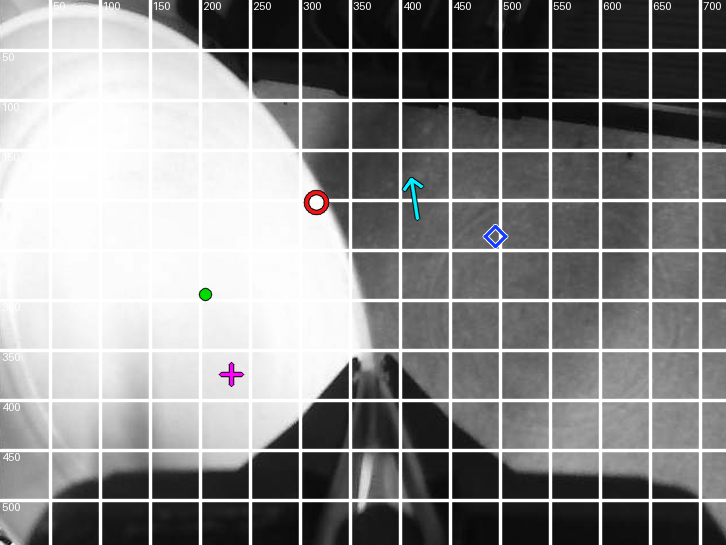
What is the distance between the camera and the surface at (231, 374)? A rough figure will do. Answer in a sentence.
Its depth is about 17 cm.

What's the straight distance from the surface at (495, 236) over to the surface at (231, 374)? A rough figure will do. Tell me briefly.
About 17 cm apart.

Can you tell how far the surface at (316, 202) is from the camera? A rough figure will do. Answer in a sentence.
The surface at (316, 202) sits about 14 cm away.

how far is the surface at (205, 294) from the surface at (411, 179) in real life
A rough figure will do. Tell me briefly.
approx 17 cm

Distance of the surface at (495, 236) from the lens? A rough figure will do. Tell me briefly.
Looks like 28 cm.

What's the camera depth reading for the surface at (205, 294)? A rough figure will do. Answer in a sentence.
I'd say 17 cm.

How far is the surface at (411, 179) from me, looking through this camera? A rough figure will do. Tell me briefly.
About 31 cm from the camera.

